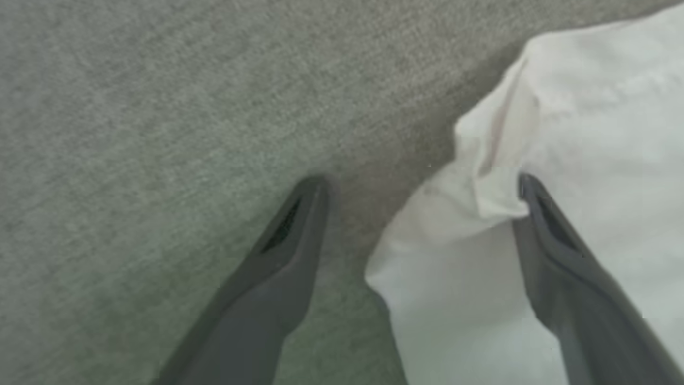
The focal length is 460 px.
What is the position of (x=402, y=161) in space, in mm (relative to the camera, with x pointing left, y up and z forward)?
(-11, 6, 81)

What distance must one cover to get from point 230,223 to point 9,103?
4.4cm

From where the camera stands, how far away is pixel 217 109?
0.081m

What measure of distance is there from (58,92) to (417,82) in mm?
62

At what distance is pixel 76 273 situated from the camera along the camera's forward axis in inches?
3.54

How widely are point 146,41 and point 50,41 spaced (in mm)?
17

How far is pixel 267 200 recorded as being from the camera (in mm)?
85

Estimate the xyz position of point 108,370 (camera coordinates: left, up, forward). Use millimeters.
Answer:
(43, -33, 94)

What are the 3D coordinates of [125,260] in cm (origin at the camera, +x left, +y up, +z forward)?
(3.9, -1.2, 8.8)

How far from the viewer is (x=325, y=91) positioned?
79 millimetres

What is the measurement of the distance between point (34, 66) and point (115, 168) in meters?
0.022

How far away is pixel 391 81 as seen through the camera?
7.8cm

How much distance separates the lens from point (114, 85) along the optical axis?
83 mm

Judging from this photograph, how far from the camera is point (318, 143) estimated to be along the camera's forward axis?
81 millimetres

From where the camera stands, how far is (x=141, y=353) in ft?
0.302

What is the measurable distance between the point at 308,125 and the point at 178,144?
23 millimetres

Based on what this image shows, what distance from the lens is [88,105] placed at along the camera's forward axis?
8.4 cm
